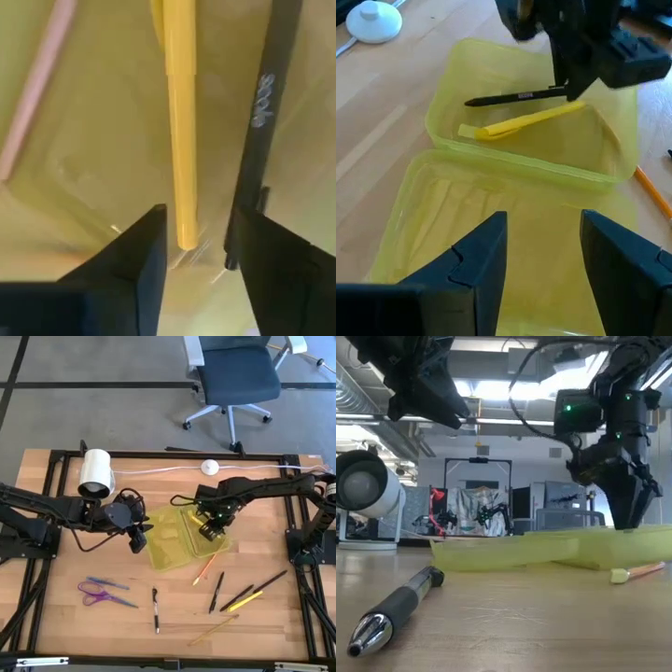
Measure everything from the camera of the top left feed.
I'd like the distance from the camera to the spot at pixel (299, 130).
=> roughly 4.8 inches
Let me know the depth of the spot at pixel (323, 268).
=> roughly 2.4 inches
Between the spot at pixel (143, 305) and the yellow pen at pixel (177, 121), which is nearer the lens?
=> the spot at pixel (143, 305)
So is the spot at pixel (54, 48) further from the camera than 2 inches, would you say?
=> yes
please estimate depth for the spot at pixel (48, 44)
=> roughly 5.0 inches
Determine whether the spot at pixel (333, 260) or the spot at pixel (54, 19) is closer to the camera.
=> the spot at pixel (333, 260)
Let me check the distance from the yellow pen at pixel (177, 121) to the spot at pixel (48, 44).
=> roughly 2.6 inches
